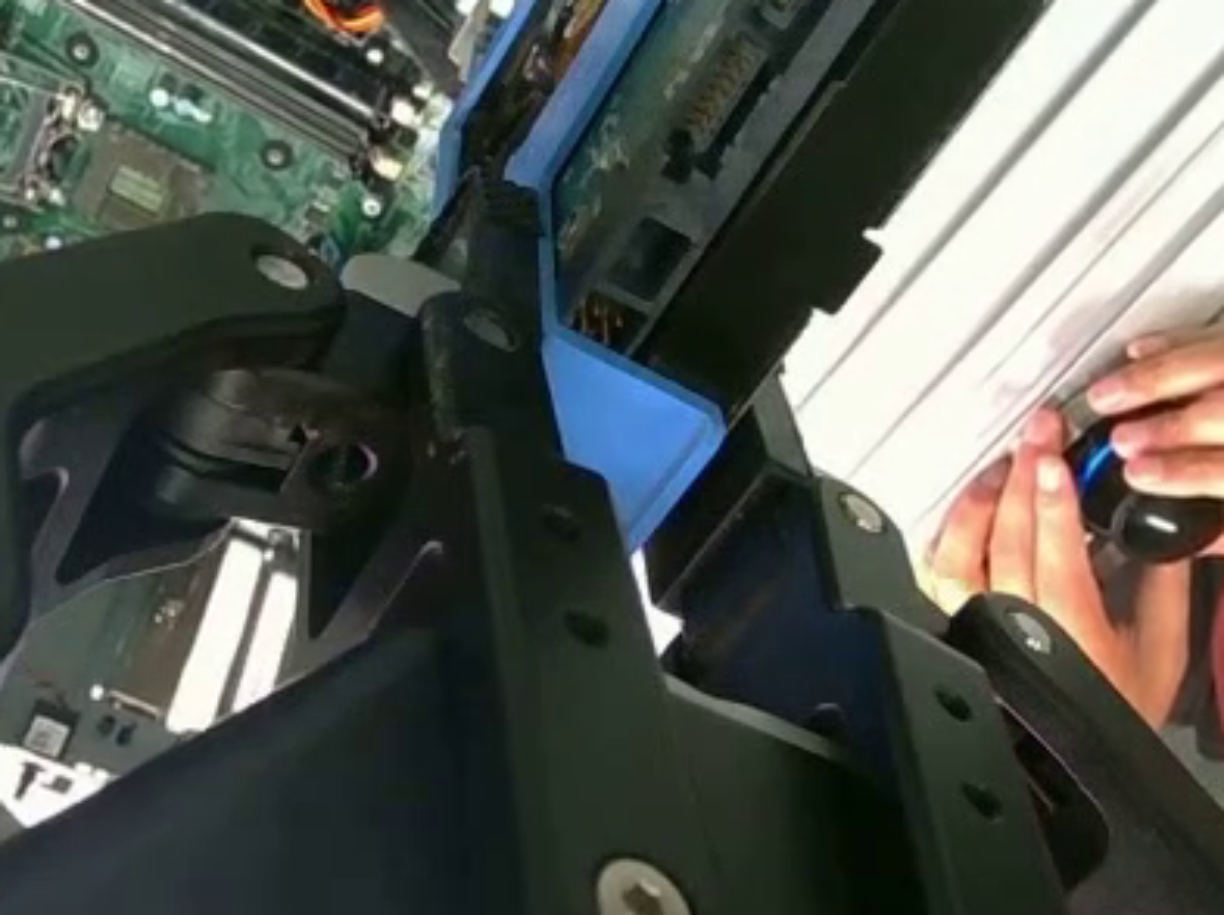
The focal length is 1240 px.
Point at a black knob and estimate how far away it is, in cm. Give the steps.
Location: (1147, 527)
Endpoints: (1076, 443), (1195, 553)
Span in pixels = √((1195 − 1076)² + (553 − 443)²) = 162 px
Actual span ≈ 6.1 cm
Depth = focal length × actual span / span in pixels = 1240 × 6.1 / 162 = 46.7 cm
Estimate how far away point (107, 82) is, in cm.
43.6
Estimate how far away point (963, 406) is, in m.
0.519
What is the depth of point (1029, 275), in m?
0.488
